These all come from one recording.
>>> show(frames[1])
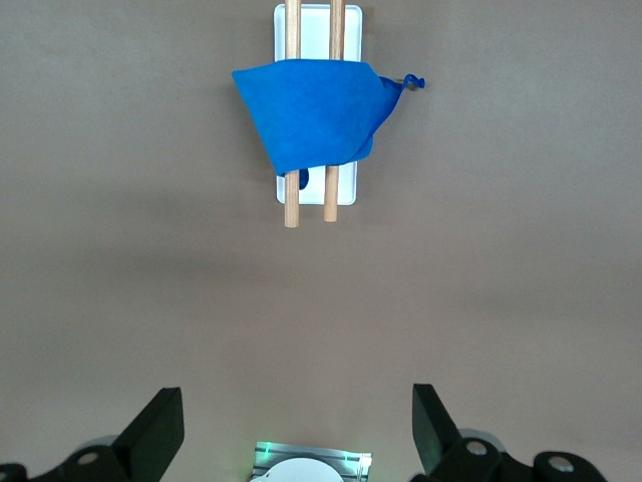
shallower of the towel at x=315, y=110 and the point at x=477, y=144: the towel at x=315, y=110
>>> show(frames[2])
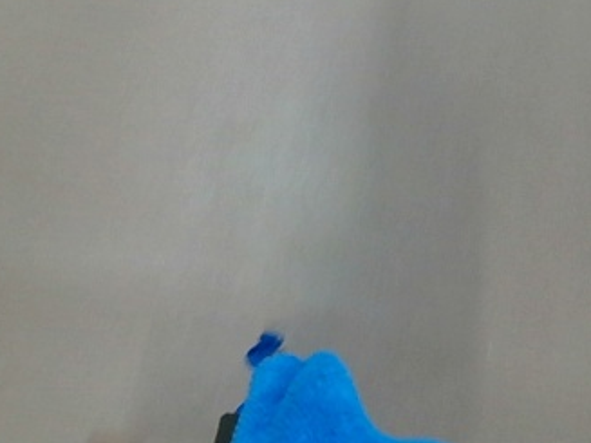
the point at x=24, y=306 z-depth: 390 millimetres
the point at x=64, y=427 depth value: 368 millimetres
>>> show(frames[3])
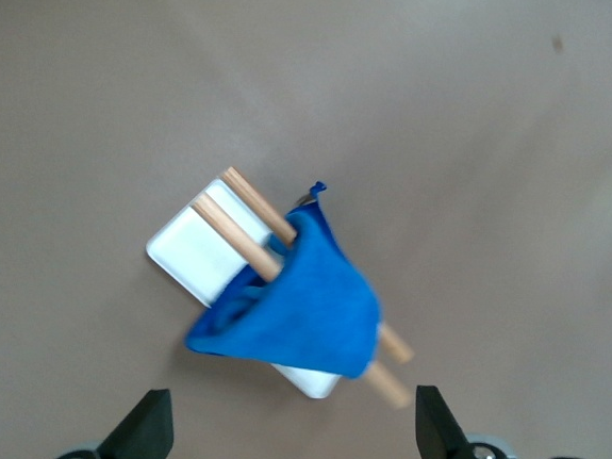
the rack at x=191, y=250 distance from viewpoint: 411 millimetres
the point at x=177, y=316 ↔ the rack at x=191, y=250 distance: 65 millimetres
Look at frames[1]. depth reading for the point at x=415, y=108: 493 millimetres
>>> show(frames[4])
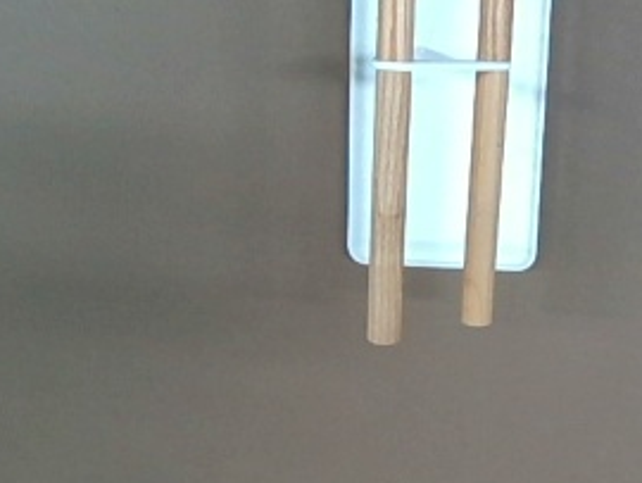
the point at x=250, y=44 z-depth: 511 millimetres
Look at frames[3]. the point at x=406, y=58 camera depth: 577 millimetres
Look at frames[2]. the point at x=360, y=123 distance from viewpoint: 437 millimetres
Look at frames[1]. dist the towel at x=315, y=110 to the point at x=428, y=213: 239 millimetres
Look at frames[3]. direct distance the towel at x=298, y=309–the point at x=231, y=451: 204 millimetres
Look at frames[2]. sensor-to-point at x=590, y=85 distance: 451 millimetres
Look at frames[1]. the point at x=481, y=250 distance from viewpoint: 544 millimetres
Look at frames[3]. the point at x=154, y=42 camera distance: 428 millimetres
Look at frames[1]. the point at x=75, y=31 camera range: 476 millimetres
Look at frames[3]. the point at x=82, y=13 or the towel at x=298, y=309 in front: the towel at x=298, y=309
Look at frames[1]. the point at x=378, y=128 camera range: 456 millimetres
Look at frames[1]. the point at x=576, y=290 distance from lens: 558 millimetres
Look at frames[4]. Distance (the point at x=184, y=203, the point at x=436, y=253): 144 millimetres
